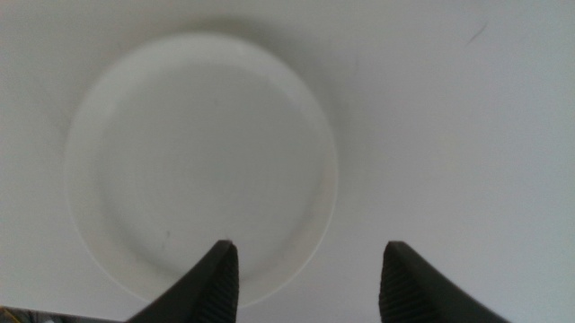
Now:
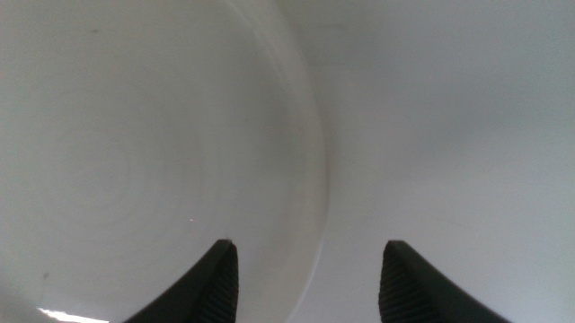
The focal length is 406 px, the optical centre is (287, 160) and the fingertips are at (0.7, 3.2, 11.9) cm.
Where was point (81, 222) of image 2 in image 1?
[193, 201]
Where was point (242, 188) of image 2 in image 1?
[288, 188]
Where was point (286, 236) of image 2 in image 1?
[311, 218]
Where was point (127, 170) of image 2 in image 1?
[224, 171]
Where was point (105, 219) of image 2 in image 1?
[208, 200]
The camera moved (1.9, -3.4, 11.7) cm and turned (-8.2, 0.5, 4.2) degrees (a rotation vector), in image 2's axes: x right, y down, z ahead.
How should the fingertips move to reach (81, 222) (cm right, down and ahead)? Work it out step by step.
Same point in image 1: (193, 201)
Lens distortion: small
With the camera's turn undone = (193, 201) rotated by (8.2, -0.5, -4.2) degrees = (191, 150)
Shift in x = 191 - 81 = 110 px
Pixels from centre = 191 - 287 = -96 px
Depth = (focal length * move right - pixels from centre * move ahead) / shift = (406 * 1.9 - (-96) * 11.7) / 110 = (771.4 - (-1123.2)) / 110 = 1894.6 / 110 = 17.2 cm
Right of the camera = (x - centre x) * depth / focal length = (81 - 287) * 17.2 / 406 = -8.7 cm
Down from the camera = (y - centre y) * depth / focal length = (222 - 160) * 17.2 / 406 = 2.6 cm
Offset = (right, down, depth) - fingertips = (-8.7, 2.6, 17.2) - (0.7, 3.2, 11.9) = (-9.4, -0.6, 5.3) cm
Between the fingers? no
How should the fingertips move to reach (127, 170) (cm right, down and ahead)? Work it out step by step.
Same point in image 1: (224, 171)
Lens distortion: small
With the camera's turn undone = (224, 171) rotated by (8.2, -0.5, -4.2) degrees = (219, 117)
Shift in x = 219 - 127 = 92 px
Pixels from centre = 219 - 287 = -68 px
Depth = (focal length * move right - pixels from centre * move ahead) / shift = (406 * 1.9 - (-68) * 11.7) / 92 = (771.4 - (-795.6)) / 92 = 1567 / 92 = 17.0 cm
Right of the camera = (x - centre x) * depth / focal length = (127 - 287) * 17.0 / 406 = -6.7 cm
Down from the camera = (y - centre y) * depth / focal length = (170 - 160) * 17.0 / 406 = 0.4 cm
Offset = (right, down, depth) - fingertips = (-6.7, 0.4, 17.0) - (0.7, 3.2, 11.9) = (-7.4, -2.8, 5.1) cm
Between the fingers? no
